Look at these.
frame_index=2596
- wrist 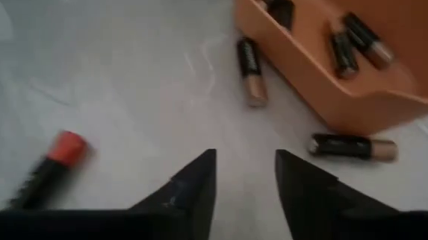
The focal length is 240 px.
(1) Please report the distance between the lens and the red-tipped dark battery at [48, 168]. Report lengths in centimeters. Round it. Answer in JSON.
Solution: {"answer_cm": 12}
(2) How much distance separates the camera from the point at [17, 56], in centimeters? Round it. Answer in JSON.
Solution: {"answer_cm": 16}
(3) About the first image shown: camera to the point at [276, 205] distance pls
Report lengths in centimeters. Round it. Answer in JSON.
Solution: {"answer_cm": 13}
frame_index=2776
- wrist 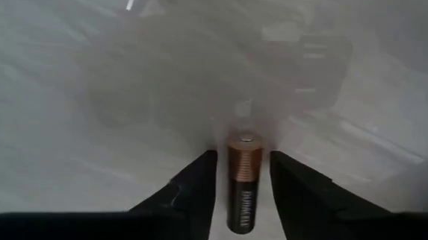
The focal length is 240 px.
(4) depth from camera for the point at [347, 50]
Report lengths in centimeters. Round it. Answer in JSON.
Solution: {"answer_cm": 9}
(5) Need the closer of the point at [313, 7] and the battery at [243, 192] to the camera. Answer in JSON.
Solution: {"answer": "point at [313, 7]"}
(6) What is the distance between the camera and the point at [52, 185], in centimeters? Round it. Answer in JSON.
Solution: {"answer_cm": 11}
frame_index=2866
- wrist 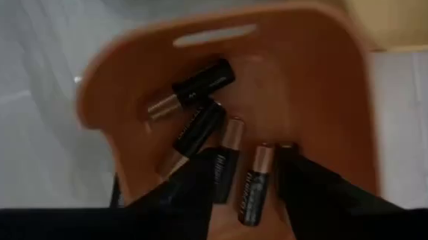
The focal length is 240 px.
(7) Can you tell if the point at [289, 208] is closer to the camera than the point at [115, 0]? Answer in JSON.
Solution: {"answer": true}
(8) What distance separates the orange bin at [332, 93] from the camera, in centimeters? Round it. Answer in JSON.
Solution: {"answer_cm": 11}
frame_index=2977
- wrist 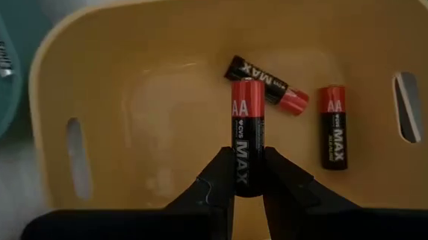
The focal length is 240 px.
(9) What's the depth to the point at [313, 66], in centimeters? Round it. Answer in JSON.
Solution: {"answer_cm": 15}
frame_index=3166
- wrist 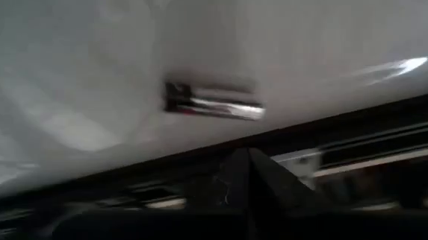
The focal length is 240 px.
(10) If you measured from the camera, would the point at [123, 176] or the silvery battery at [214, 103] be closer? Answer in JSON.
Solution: {"answer": "silvery battery at [214, 103]"}
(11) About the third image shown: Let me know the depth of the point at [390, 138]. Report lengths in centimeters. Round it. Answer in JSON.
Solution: {"answer_cm": 17}
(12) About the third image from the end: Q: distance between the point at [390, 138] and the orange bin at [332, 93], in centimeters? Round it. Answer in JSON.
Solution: {"answer_cm": 10}
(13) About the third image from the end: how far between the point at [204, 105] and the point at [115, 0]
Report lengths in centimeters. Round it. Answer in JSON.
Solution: {"answer_cm": 7}
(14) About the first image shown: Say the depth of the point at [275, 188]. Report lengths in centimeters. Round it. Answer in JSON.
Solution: {"answer_cm": 14}
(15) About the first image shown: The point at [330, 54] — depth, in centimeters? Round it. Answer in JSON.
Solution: {"answer_cm": 18}
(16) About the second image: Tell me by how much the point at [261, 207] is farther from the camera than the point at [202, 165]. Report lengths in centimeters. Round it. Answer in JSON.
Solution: {"answer_cm": 3}
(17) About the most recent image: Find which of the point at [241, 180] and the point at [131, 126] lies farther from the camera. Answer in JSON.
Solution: {"answer": "point at [131, 126]"}
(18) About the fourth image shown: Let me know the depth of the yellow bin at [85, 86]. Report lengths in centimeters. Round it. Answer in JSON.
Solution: {"answer_cm": 11}
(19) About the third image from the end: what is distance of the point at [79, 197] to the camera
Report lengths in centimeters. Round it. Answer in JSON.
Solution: {"answer_cm": 14}
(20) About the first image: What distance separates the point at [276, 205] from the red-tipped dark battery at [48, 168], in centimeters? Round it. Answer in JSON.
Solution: {"answer_cm": 12}
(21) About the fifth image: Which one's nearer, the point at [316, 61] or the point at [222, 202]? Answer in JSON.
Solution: {"answer": "point at [222, 202]"}
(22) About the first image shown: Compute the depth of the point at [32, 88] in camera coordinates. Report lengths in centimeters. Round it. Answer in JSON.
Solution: {"answer_cm": 15}
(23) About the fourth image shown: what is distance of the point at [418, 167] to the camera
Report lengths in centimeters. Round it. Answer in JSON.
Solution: {"answer_cm": 11}
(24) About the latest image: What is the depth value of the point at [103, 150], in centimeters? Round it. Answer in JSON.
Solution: {"answer_cm": 17}
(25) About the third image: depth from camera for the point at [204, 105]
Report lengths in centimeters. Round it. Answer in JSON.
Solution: {"answer_cm": 12}
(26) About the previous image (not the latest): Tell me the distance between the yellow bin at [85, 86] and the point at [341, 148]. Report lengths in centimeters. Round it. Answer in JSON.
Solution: {"answer_cm": 14}
